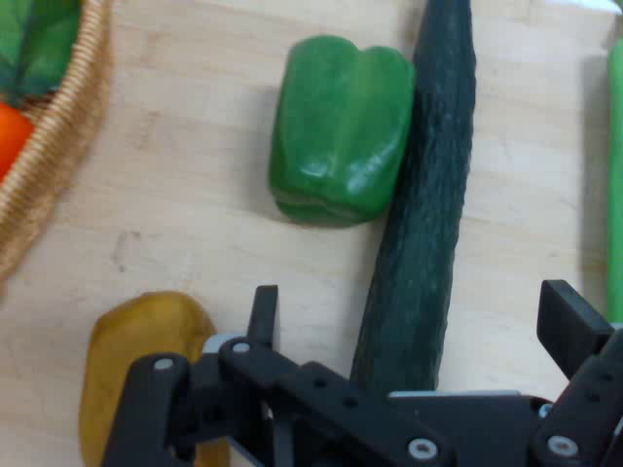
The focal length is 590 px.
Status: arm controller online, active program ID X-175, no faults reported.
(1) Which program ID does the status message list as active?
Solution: The active program ID is X-175.
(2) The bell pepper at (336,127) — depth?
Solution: 25.5 centimetres
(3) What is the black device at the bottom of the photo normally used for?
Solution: It is normally used for gripping and picking up objects.
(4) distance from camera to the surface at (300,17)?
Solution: 33.6 centimetres
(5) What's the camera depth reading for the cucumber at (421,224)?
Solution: 26.1 centimetres
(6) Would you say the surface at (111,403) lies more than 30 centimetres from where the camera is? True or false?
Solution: false
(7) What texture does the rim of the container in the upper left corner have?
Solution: It has a woven, braided texture.
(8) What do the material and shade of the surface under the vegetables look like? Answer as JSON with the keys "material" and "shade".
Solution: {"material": "wood", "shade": "light"}
